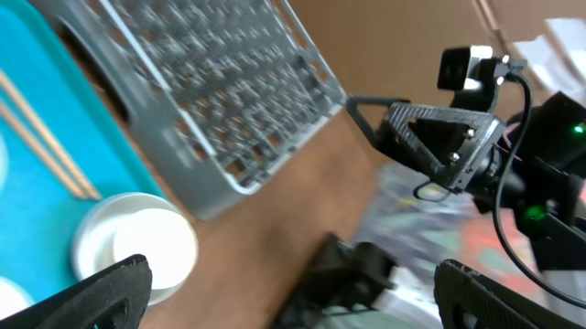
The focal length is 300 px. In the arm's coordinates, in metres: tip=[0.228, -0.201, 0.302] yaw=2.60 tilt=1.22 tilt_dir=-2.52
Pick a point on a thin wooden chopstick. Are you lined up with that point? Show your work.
Thin wooden chopstick: at (78, 172)
Where the gripper would land if lowered straight down: (42, 325)
Offset right in the image ≈ -0.028 m (as if seen from straight overhead; perspective puts the point's pixel right of the landing spot)
Offset up in the image ≈ 0.152 m
Image right, in the arm's axes = (cos(yaw), sin(yaw)) = (cos(2.60), sin(2.60)) = (-0.857, 0.516)
Image up, in the arm's axes = (-sin(yaw), cos(yaw)) = (-0.516, -0.857)
Move = offset right * image right + offset up * image up = -0.028 * (-0.857, 0.516) + 0.152 * (-0.516, -0.857) = (-0.054, -0.145) m
New position = tip + move = (0.228, -0.201) + (-0.054, -0.145) = (0.174, -0.346) m
Length of the move = sqrt((-0.054)^2 + (-0.145)^2) = 0.155 m
Lined up (within 0.02 m)? 0.155 >= 0.02, so no
